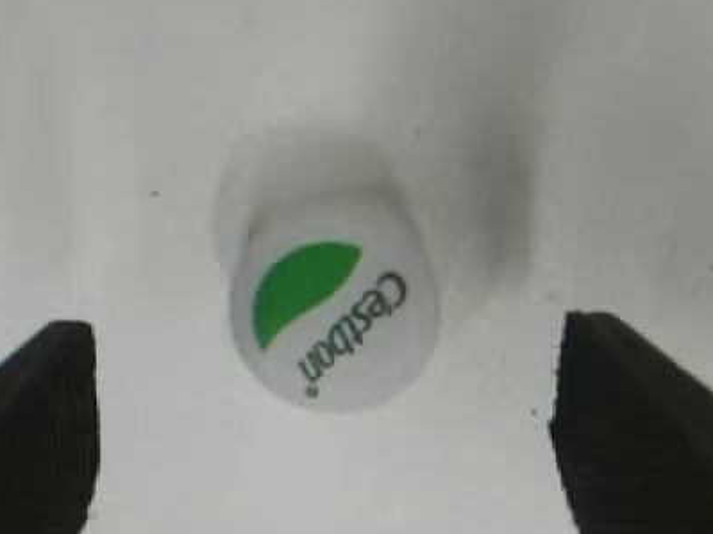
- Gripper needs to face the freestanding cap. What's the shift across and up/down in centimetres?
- right 0.1 centimeters / up 0.9 centimeters
